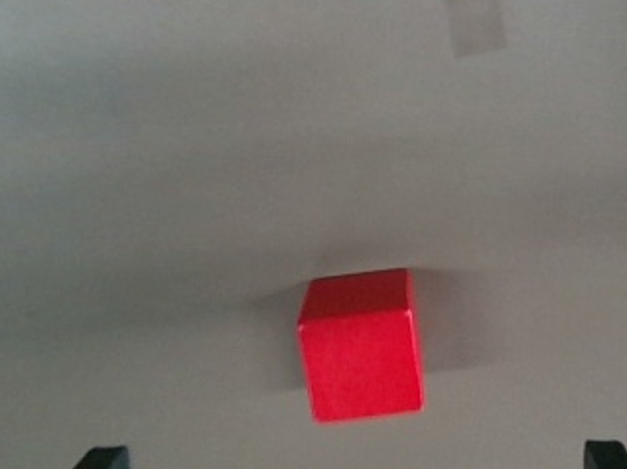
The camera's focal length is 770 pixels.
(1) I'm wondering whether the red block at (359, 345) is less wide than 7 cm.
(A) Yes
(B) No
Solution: (A) Yes
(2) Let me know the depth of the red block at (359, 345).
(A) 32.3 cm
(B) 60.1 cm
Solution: (A) 32.3 cm
